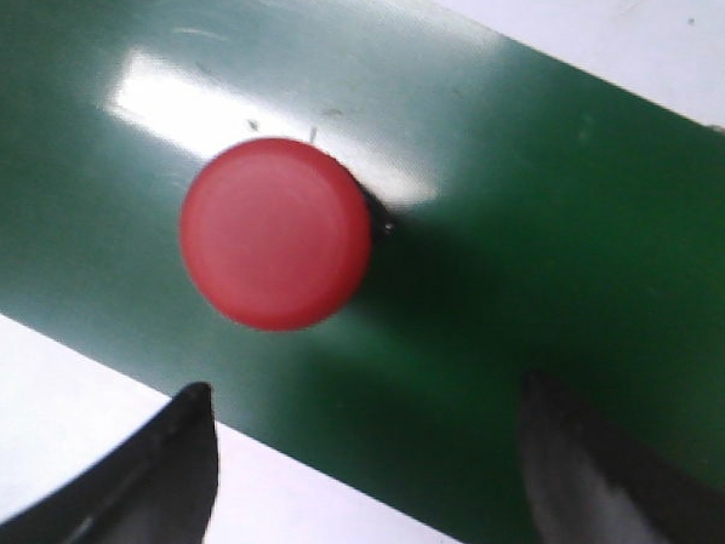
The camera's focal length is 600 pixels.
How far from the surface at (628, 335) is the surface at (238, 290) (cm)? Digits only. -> 13.4
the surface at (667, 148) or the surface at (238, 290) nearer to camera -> surface at (238, 290)
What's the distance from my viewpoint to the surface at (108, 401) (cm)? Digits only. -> 27.4
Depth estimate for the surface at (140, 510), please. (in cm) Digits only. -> 7.9
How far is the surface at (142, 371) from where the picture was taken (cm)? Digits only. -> 19.6
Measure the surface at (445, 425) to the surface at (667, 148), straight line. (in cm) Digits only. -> 10.9
